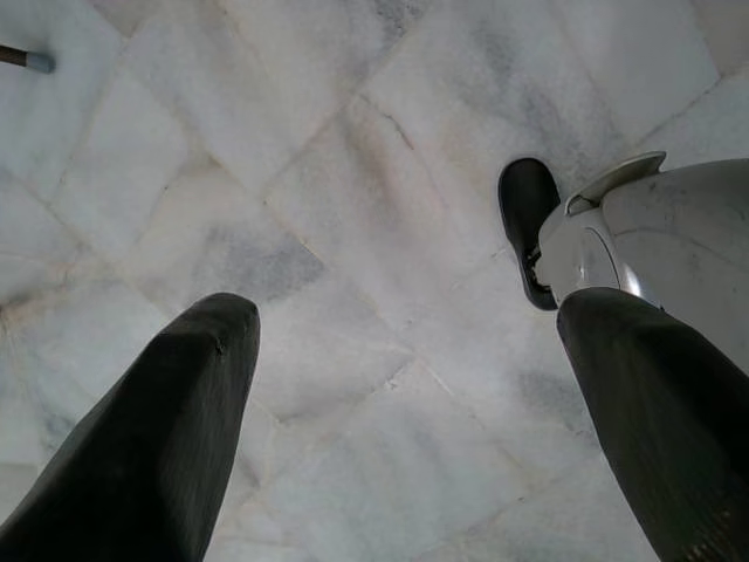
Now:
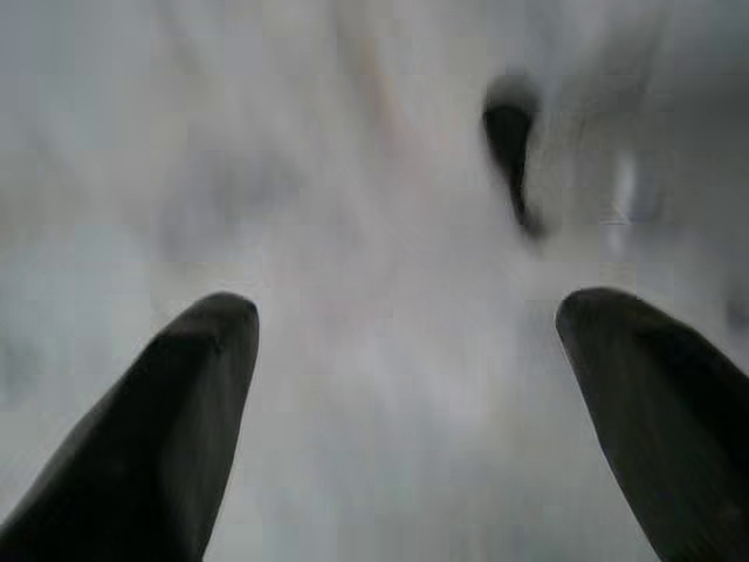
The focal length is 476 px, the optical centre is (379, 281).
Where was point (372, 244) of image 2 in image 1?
[395, 314]
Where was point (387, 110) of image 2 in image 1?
[408, 193]
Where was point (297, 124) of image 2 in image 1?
[323, 206]
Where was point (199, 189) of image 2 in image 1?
[232, 263]
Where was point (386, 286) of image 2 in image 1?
[409, 353]
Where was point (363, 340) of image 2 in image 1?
[387, 402]
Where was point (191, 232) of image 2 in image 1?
hidden
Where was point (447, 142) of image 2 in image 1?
[465, 222]
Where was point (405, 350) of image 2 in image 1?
[427, 412]
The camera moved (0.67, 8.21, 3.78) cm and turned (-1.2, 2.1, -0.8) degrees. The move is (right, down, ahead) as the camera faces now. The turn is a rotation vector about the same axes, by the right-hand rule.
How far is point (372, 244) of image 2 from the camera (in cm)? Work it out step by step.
In image 1: (395, 314)
Lens distortion: small
Corrected for the turn = (395, 314) rotated by (1.2, -2.1, 0.8) degrees = (377, 304)
Parallax in y = 304 - 244 = 60 px
Pixels from centre = 304 - 281 = 23 px
Depth = (focal length × move down - pixels from centre × move ahead) / parallax = (476 × 8.21 - 23 × 3.78) / 60 = (3907.96 - 86.94) / 60 = 3821.02 / 60 = 63.7 cm
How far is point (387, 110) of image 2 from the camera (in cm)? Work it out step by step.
In image 1: (408, 193)
Lens distortion: small
Corrected for the turn = (408, 193) rotated by (1.2, -2.1, 0.8) degrees = (392, 183)
Parallax in y = 183 - 110 = 73 px
Pixels from centre = 183 - 281 = -98 px
Depth = (focal length × move down - pixels from centre × move ahead) / parallax = (476 × 8.21 - (-98) × 3.78) / 73 = (3907.96 - (-370.44)) / 73 = 4278.4 / 73 = 58.6 cm
